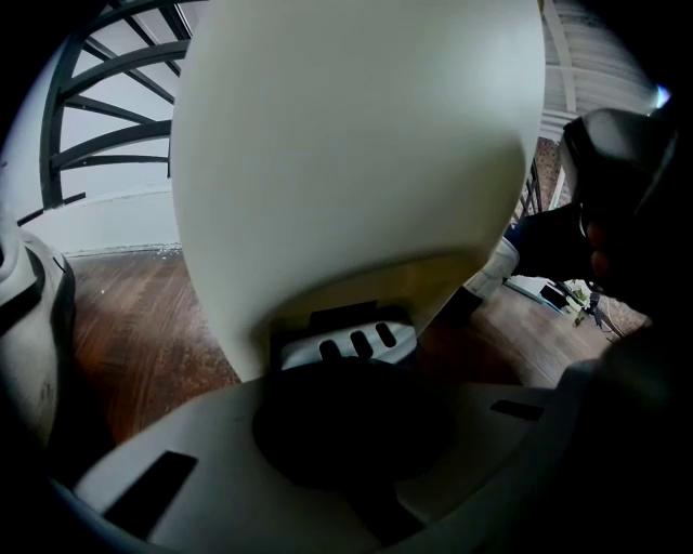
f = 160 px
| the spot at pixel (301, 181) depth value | 2 inches |
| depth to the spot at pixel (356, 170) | 2 inches |
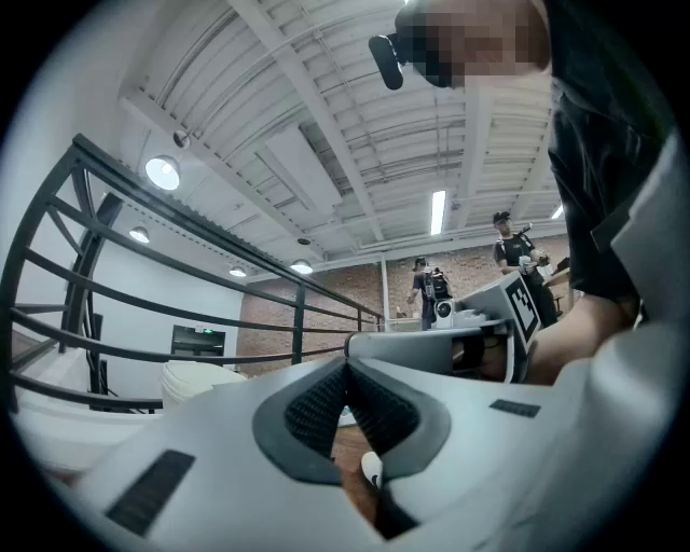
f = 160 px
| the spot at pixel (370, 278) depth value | 186 inches |
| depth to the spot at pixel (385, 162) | 99 inches |
